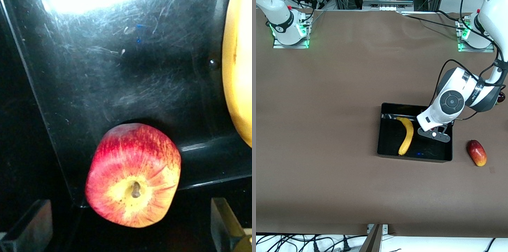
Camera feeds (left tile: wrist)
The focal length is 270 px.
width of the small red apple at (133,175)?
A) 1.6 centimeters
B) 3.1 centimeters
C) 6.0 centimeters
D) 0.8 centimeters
C) 6.0 centimeters
